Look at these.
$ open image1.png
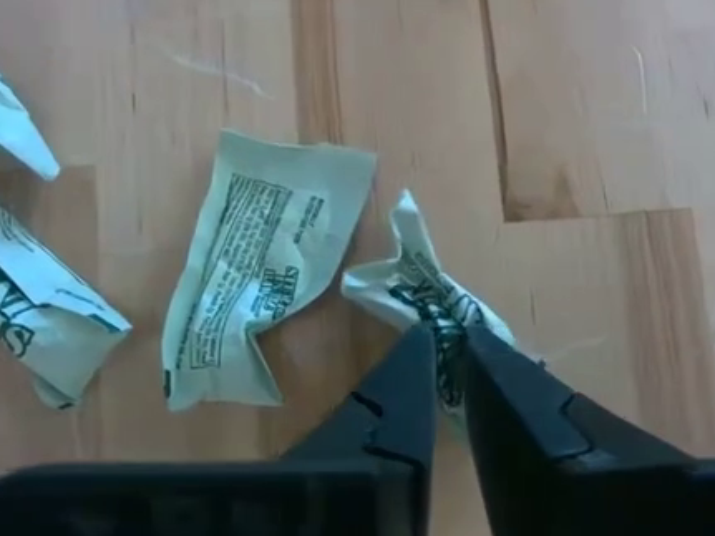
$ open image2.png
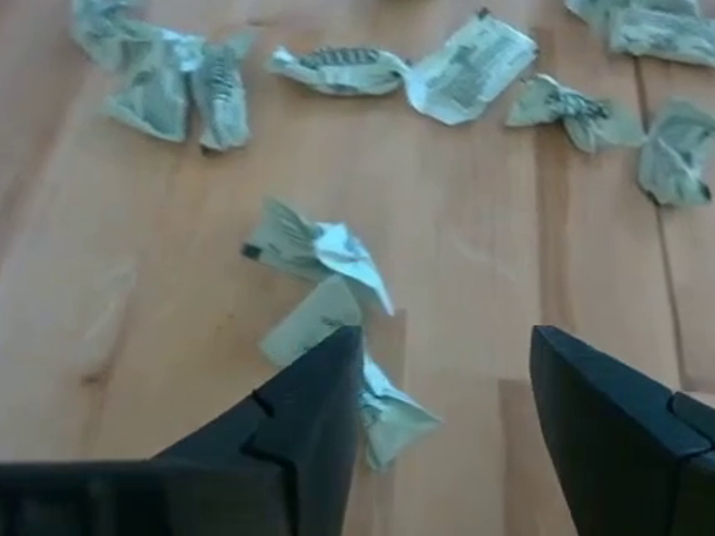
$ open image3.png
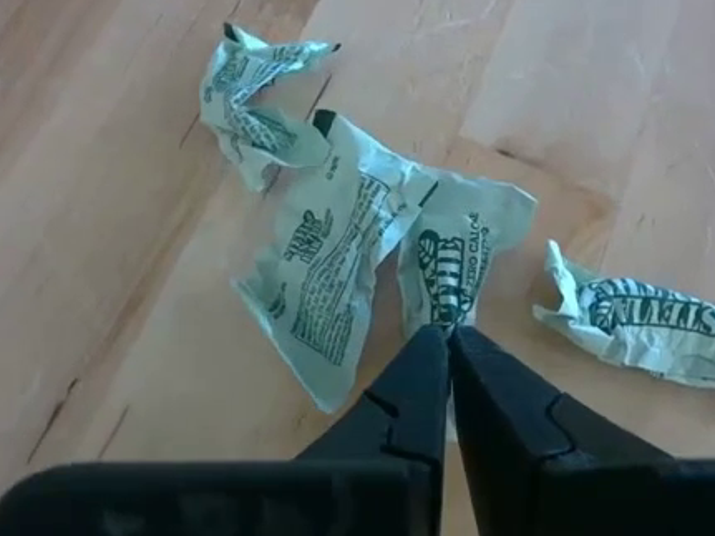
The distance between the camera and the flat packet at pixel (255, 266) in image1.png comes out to 11.2cm.
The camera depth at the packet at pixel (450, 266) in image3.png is 11.6cm.
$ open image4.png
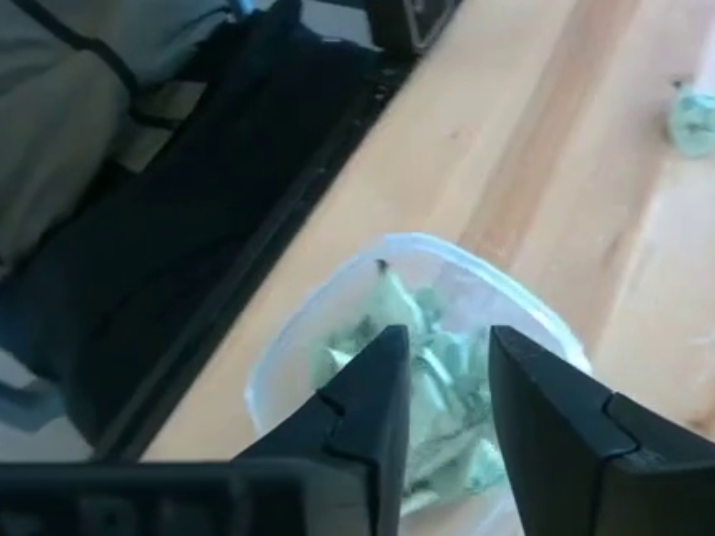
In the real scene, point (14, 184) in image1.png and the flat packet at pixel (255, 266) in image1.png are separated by 5.6cm, point to point.
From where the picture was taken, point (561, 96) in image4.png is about 26.8cm away.
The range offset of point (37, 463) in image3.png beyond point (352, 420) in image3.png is 4.6cm.
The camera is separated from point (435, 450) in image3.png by 6.2cm.
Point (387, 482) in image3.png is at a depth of 3.5cm.
